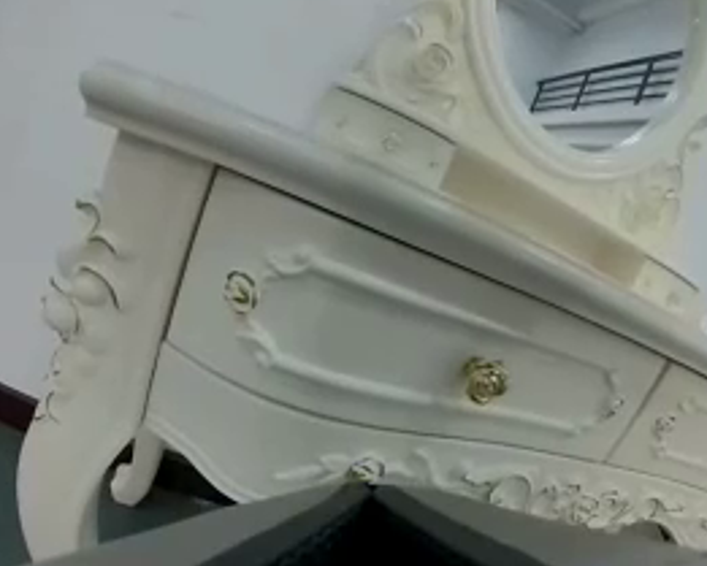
Query: I want to know how far the spot at pixel (383, 412) is from the camera.
1: 26.1 centimeters
2: 11.9 centimeters
3: 5.4 centimeters
Result: 1
Query: What's the z-distance of the spot at pixel (692, 461) from the camera?
1: 35.1 centimeters
2: 57.8 centimeters
Result: 1
Query: The spot at pixel (507, 112) — depth?
1: 32.3 centimeters
2: 108.8 centimeters
3: 59.3 centimeters
4: 17.6 centimeters
Result: 3
